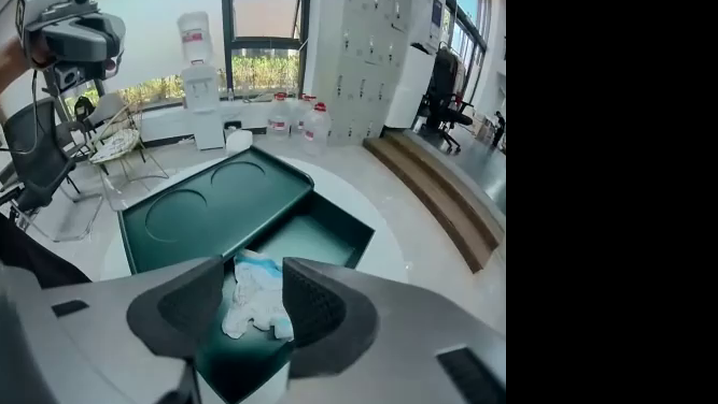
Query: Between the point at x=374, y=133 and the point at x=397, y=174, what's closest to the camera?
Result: The point at x=397, y=174
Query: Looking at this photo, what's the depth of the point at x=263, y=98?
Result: About 184 centimetres
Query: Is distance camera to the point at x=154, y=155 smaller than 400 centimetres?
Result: Yep
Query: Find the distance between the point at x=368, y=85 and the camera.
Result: About 128 centimetres
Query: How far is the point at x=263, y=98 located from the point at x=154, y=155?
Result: About 158 centimetres
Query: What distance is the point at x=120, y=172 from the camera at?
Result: About 158 centimetres
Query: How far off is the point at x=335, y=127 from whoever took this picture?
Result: About 164 centimetres
